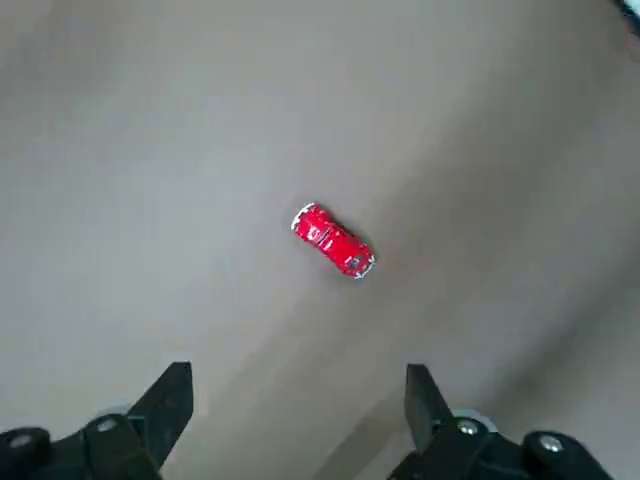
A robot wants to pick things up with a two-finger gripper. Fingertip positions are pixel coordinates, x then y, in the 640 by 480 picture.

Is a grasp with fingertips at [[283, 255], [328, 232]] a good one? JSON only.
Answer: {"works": false, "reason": "finger_hits_object"}

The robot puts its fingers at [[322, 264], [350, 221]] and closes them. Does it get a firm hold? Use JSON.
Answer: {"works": true}

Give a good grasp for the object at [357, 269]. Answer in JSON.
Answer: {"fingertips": [[320, 259], [350, 222]]}

